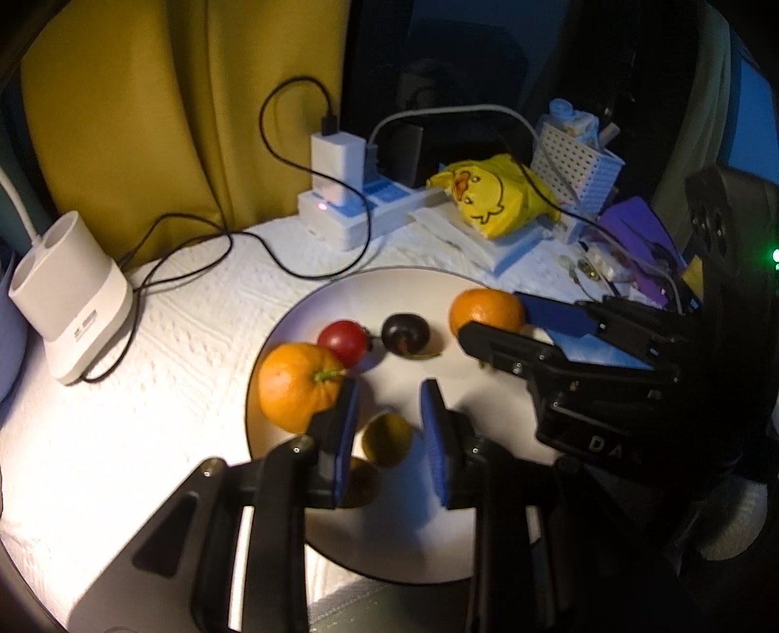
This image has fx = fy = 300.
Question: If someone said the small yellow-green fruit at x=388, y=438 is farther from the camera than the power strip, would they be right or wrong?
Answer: Wrong.

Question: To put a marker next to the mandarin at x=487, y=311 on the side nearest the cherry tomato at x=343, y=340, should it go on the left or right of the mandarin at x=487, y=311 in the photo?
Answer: Left.

